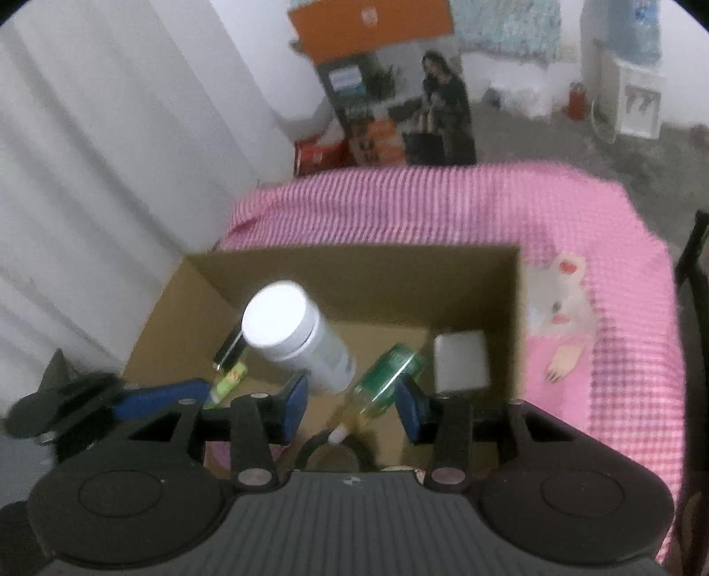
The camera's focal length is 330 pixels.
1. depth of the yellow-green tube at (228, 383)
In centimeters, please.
31.3
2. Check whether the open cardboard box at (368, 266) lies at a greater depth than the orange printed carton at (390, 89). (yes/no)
no
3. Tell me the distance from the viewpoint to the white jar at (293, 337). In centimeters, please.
20.6
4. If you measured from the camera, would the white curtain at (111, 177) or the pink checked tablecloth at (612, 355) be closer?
pink checked tablecloth
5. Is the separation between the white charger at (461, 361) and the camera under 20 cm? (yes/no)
no
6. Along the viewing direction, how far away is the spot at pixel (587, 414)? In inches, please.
8.0
